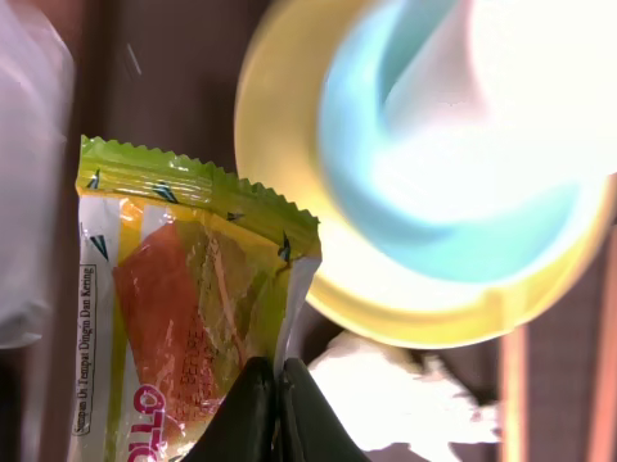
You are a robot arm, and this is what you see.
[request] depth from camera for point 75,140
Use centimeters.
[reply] 17.0 cm
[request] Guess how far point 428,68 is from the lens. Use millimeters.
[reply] 149 mm
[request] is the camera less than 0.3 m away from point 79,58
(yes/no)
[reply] yes
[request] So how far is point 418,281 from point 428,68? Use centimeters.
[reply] 10.1 cm
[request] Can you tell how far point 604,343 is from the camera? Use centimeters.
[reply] 23.7 cm
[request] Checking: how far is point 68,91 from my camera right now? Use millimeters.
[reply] 169 mm
